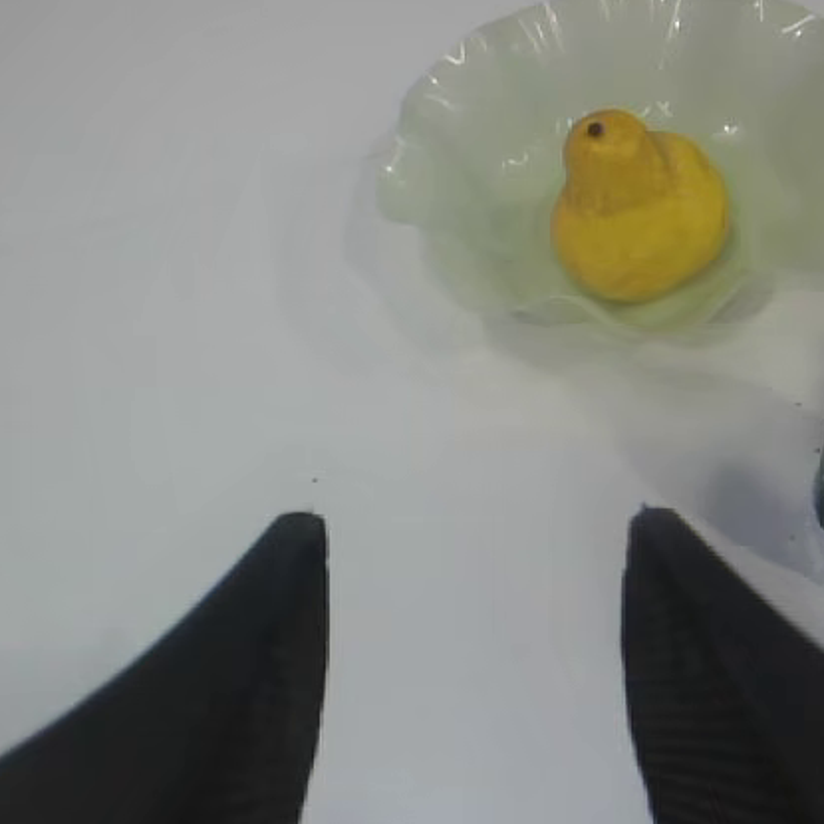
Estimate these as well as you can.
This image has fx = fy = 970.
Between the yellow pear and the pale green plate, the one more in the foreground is the yellow pear.
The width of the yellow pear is 7.0cm.
